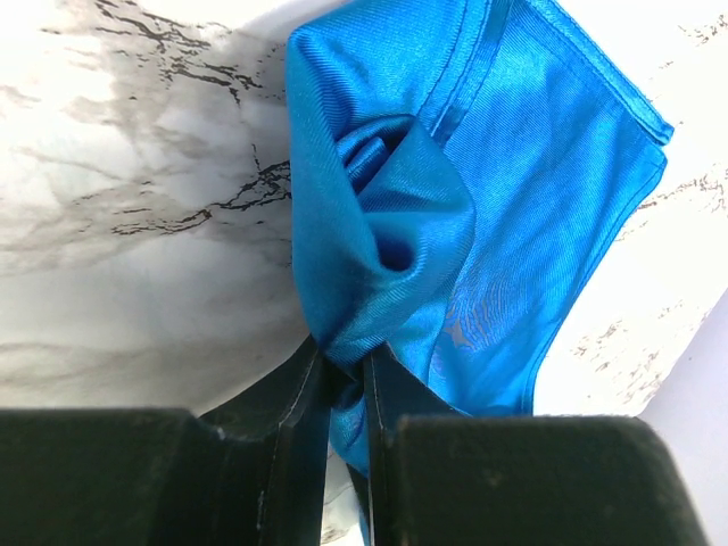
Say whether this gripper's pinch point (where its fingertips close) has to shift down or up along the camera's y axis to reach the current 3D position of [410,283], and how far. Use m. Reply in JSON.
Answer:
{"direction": "up", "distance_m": 0.017}

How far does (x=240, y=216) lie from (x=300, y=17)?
0.05 metres

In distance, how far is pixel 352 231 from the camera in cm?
10.5

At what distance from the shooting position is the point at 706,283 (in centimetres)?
46.8

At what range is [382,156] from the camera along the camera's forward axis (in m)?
0.12

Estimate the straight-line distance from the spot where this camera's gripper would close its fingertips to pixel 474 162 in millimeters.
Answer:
73

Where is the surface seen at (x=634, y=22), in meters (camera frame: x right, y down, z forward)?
(0.102, -0.098, 0.168)

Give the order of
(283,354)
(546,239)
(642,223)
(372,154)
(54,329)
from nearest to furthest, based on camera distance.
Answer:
(54,329) < (372,154) < (283,354) < (546,239) < (642,223)

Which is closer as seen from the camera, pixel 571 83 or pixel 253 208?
pixel 253 208

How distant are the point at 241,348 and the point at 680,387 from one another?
69.1 centimetres

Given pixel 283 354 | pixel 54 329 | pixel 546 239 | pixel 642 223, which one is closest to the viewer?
pixel 54 329

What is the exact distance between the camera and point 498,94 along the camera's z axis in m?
0.14

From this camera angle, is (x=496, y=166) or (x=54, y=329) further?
(x=496, y=166)

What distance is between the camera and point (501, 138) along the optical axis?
0.15m

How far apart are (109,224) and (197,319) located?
0.04 meters

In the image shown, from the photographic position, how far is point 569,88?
6.36 inches

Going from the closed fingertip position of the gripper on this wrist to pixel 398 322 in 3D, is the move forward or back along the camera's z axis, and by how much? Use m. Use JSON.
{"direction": "back", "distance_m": 0.027}

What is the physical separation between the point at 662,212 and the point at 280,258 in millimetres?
271

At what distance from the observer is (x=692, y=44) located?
0.659 feet

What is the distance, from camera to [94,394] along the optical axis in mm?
113

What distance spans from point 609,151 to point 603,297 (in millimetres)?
137

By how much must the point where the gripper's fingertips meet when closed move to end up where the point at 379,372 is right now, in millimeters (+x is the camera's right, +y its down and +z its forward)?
(9, 2, -49)

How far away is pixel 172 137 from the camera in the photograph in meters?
0.09

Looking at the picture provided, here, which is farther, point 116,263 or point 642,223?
point 642,223

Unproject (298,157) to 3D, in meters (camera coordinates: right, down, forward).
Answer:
(-0.016, -0.028, 0.103)

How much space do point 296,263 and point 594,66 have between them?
0.13m

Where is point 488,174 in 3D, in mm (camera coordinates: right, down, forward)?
(44, -37, 159)
